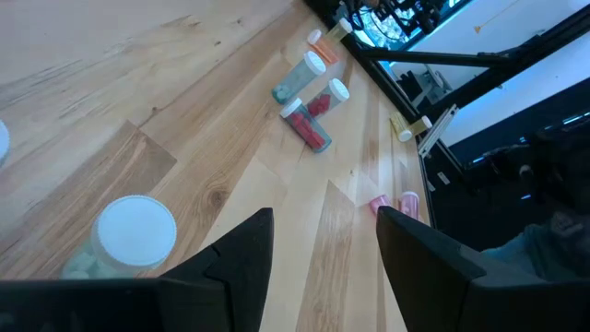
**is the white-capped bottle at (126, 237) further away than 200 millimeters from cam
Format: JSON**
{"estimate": false}

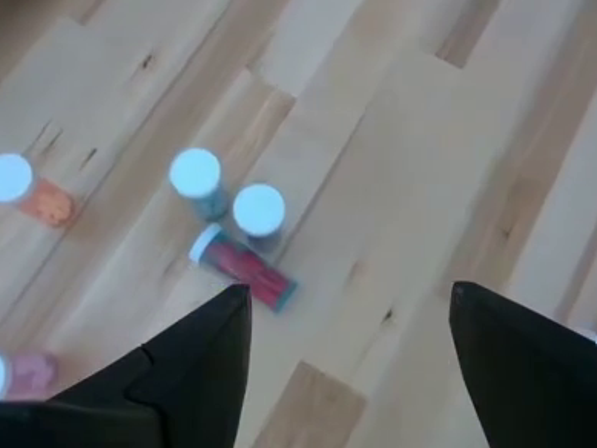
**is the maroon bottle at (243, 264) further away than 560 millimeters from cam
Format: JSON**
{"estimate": false}

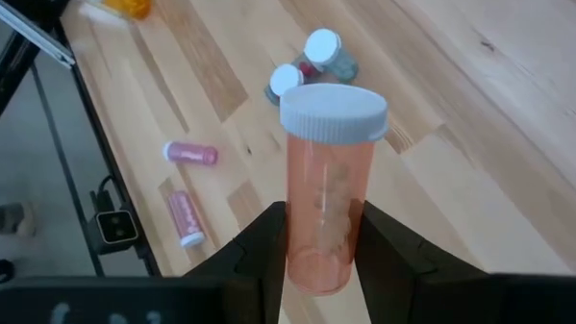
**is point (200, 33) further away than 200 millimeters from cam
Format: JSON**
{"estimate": true}

